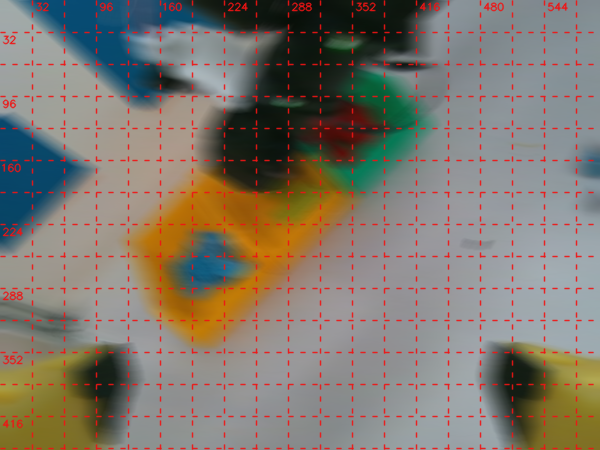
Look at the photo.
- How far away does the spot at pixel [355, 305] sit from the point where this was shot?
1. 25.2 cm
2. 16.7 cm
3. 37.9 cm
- 3
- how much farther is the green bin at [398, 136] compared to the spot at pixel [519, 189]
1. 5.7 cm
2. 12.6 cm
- 1
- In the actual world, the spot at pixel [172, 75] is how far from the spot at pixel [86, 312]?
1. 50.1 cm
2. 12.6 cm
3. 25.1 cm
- 1
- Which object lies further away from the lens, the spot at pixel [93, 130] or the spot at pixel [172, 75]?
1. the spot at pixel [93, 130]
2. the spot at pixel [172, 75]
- 1
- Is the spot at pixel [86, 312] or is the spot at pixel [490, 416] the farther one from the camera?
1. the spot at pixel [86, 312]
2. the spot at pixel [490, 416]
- 1
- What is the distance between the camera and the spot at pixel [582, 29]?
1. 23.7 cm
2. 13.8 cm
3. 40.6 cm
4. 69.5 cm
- 3
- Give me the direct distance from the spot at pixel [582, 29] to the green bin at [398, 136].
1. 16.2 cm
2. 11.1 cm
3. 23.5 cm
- 3
